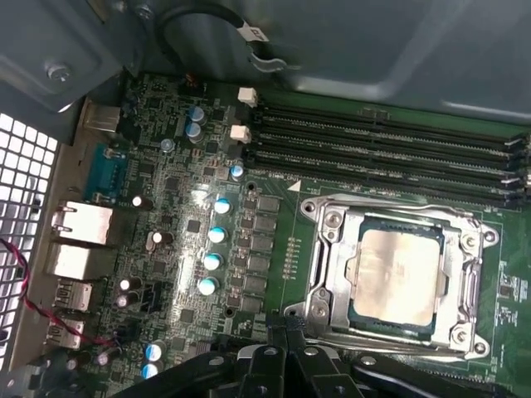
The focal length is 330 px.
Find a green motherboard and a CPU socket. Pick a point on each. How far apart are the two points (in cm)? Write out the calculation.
Green motherboard: at (185, 177), depth ≈ 18.1 cm
CPU socket: at (393, 279), depth ≈ 16.2 cm
Gap across the image ≈ 12.0 cm
Depth gap = 18.1 − 16.2 = 1.9 cm
Straight-line distance = √(gap across the image² + depth gap²) = √(12.0² + 1.9²) = 12.1 cm
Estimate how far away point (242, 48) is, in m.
0.156
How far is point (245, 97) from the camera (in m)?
0.166
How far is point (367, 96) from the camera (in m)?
0.181
